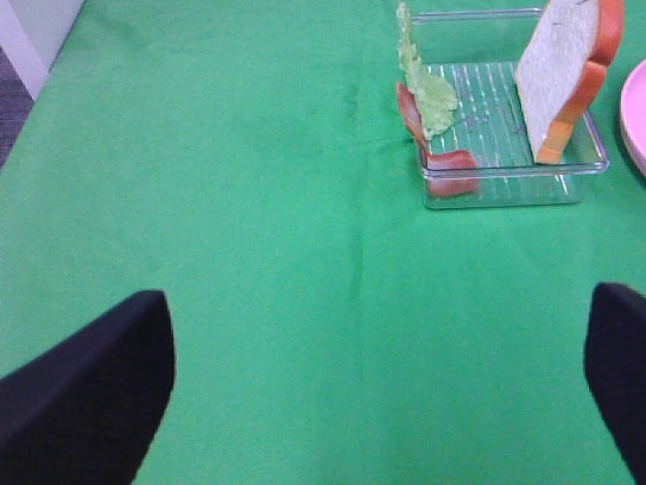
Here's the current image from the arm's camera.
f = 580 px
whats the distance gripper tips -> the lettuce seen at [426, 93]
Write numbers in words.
Forty centimetres
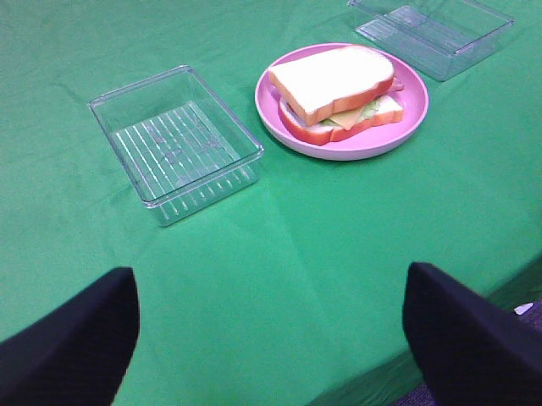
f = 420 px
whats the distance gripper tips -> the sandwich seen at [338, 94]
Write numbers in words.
Thirty-nine centimetres
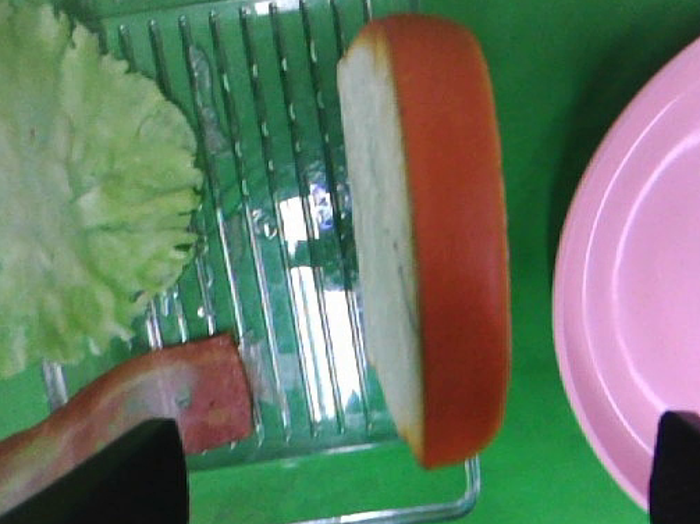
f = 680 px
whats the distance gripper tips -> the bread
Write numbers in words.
Four centimetres
